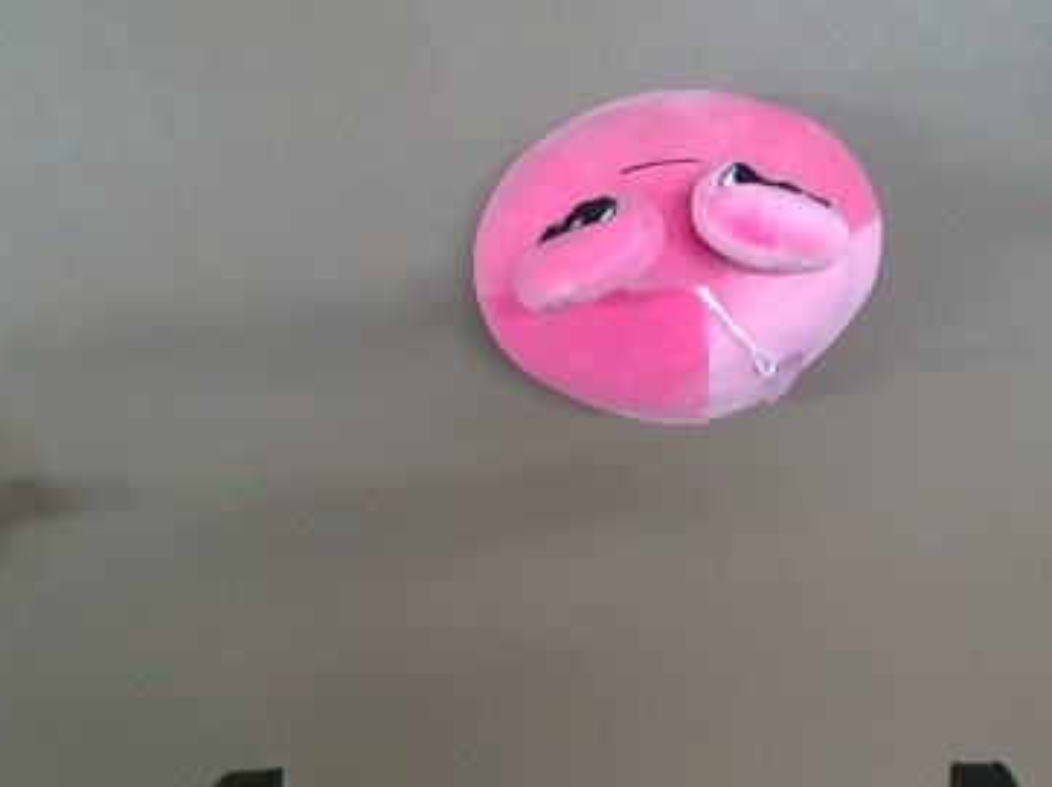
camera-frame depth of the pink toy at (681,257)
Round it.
18 in
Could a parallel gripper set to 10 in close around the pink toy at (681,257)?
yep
